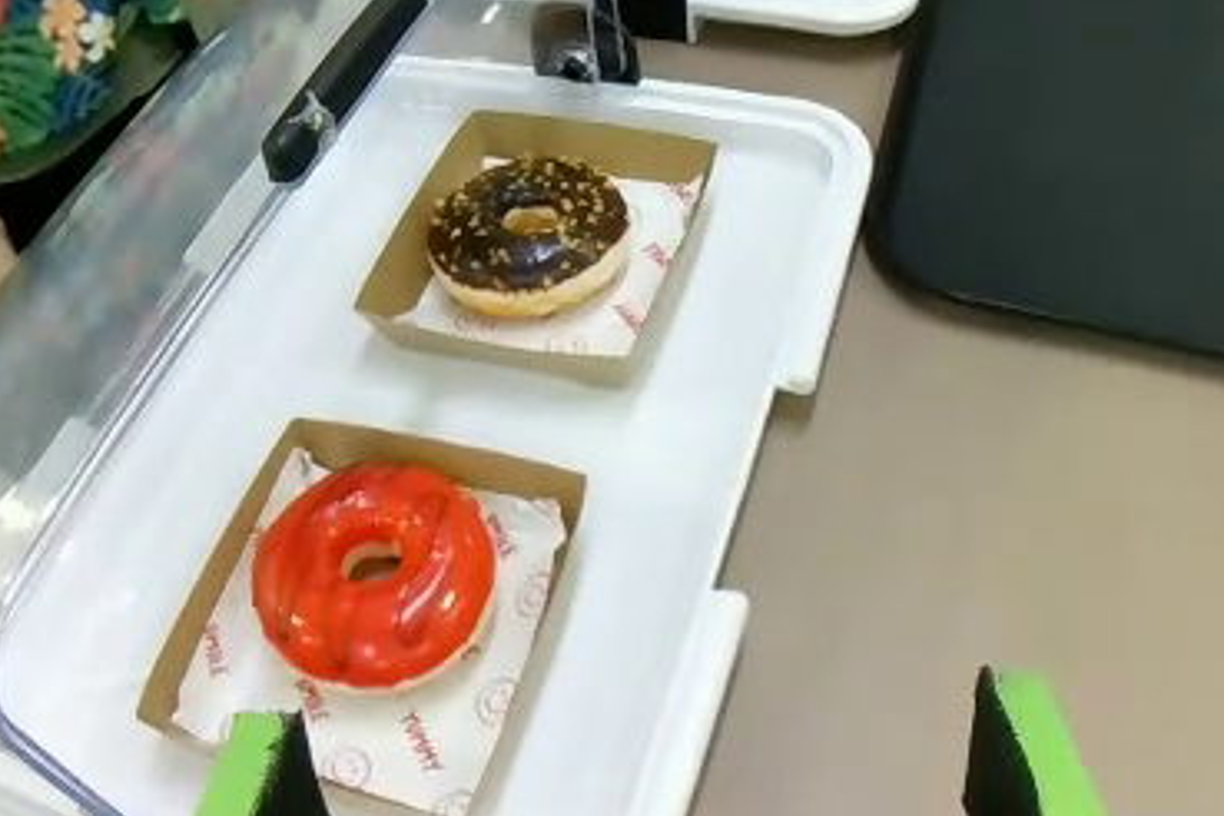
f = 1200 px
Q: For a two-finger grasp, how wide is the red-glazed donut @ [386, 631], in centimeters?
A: about 8.8 cm
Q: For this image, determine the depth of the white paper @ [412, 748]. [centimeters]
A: about 41.9 cm
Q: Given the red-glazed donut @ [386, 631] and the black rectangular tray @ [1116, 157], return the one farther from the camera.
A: the black rectangular tray
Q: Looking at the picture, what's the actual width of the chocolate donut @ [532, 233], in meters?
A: about 0.091 m
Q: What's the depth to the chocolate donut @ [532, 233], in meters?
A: about 0.540 m
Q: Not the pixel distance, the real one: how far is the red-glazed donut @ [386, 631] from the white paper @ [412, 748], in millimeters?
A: about 45 mm
